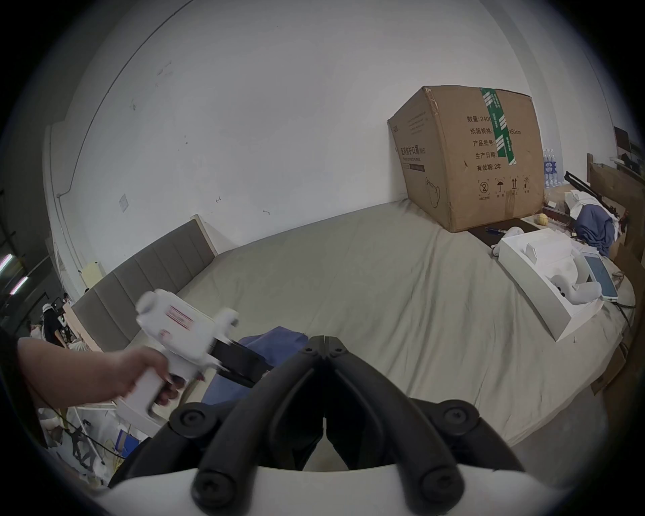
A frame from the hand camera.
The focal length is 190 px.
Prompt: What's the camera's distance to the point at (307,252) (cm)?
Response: 81.3

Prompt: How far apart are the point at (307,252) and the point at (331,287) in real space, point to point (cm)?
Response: 31.8

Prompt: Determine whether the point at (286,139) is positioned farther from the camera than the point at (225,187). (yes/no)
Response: No.

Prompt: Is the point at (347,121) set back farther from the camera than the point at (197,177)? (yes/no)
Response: No.

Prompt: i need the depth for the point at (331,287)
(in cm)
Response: 52.8

